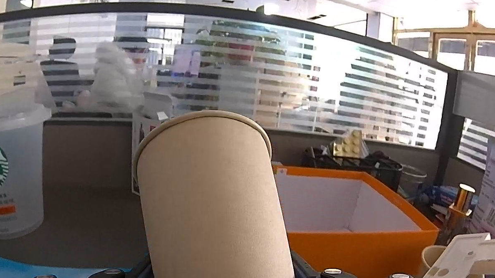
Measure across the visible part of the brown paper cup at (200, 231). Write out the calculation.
True size ≈ 5.3 cm
Edge pixels: (146, 242), (283, 216)
Size in pixels = √((283 - 146)² + (242 - 216)²) = 139 px
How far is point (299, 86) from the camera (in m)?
0.555
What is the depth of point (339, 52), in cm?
54.0
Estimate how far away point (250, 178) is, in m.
0.117
